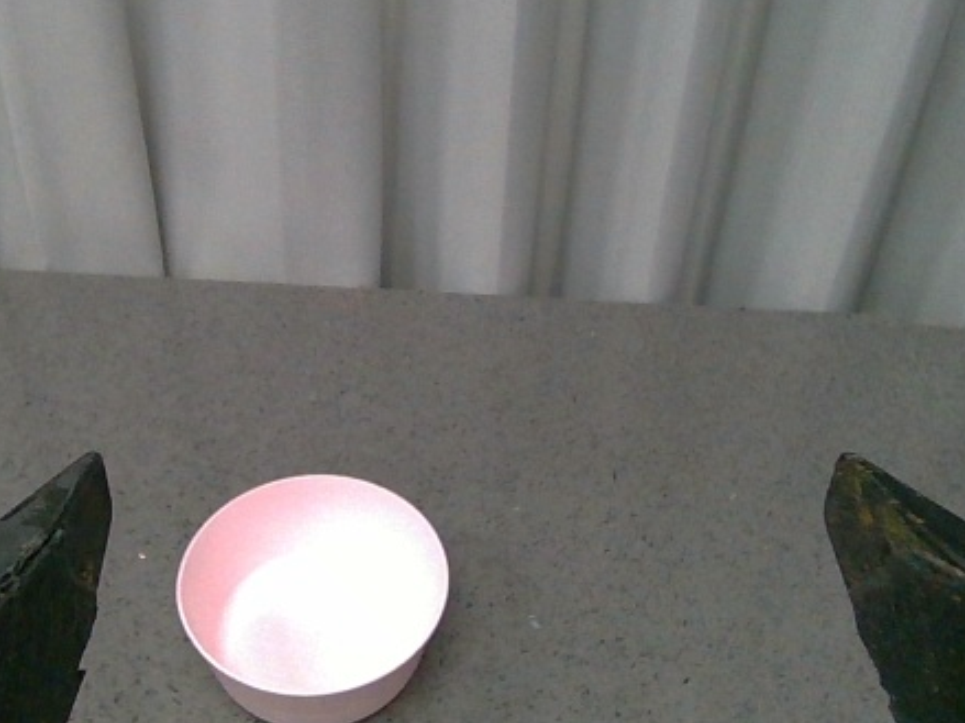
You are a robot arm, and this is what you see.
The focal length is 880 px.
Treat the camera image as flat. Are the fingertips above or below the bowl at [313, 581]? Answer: above
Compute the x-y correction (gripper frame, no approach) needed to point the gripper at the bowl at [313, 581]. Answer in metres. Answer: left by 0.04m / down by 0.28m
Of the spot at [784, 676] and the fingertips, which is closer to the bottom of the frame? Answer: the spot at [784, 676]
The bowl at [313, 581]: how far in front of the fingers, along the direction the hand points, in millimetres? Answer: 229mm
